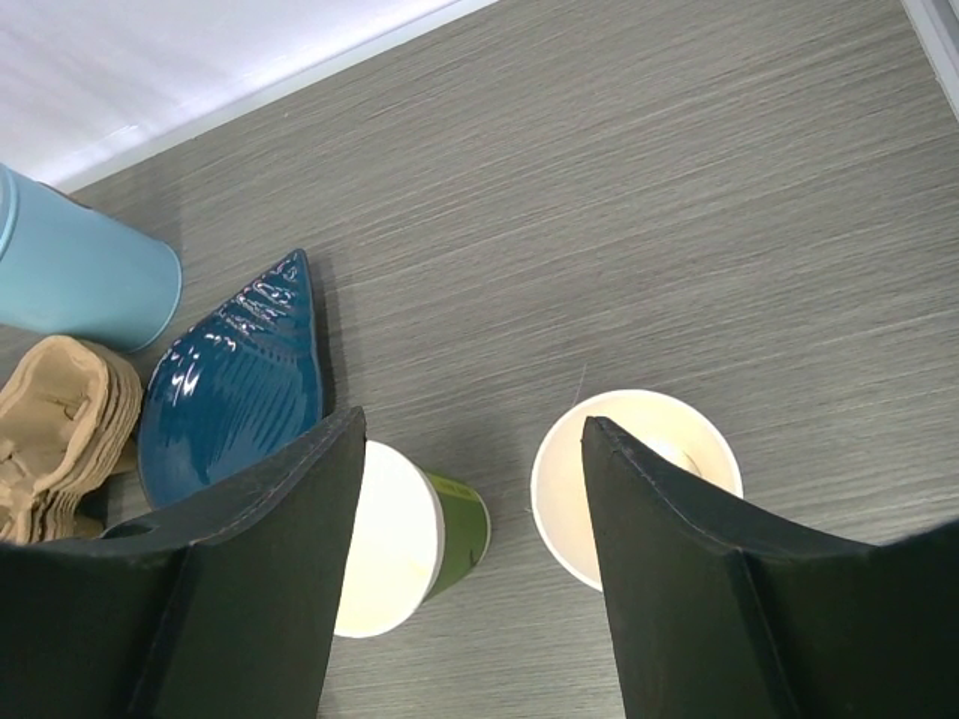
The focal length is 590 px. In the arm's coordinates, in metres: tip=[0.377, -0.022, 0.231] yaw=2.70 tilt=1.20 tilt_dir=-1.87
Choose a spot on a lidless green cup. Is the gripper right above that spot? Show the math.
Lidless green cup: pixel (421, 528)
Where the gripper would land: (576, 479)
Gap right in the image ≈ -0.064 m
Gap up in the image ≈ -0.021 m
Image right, in the arm's axes = (cos(yaw), sin(yaw)) = (cos(2.70), sin(2.70)) = (-0.904, 0.427)
Image up, in the arm's axes = (-sin(yaw), cos(yaw)) = (-0.427, -0.904)
Move = gap right * image right + gap up * image up = -0.064 * (-0.904, 0.427) + (-0.021) * (-0.427, -0.904) = (0.067, -0.008) m
Goal = tip + move = (0.377, -0.022) + (0.067, -0.008) = (0.444, -0.030) m
Distance to move = sqrt(0.067^2 + (-0.008)^2) = 0.067 m
Lined up (within 0.02 m)? 0.067 >= 0.02, so no
